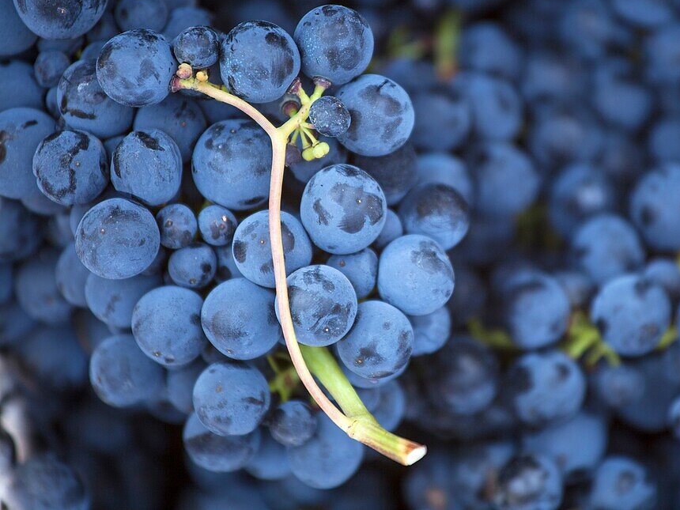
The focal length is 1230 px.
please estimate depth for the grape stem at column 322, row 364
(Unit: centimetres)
19.0
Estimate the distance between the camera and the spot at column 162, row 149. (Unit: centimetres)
18.9
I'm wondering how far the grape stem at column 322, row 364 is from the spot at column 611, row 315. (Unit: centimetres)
6.0
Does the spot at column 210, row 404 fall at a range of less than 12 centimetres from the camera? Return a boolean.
False
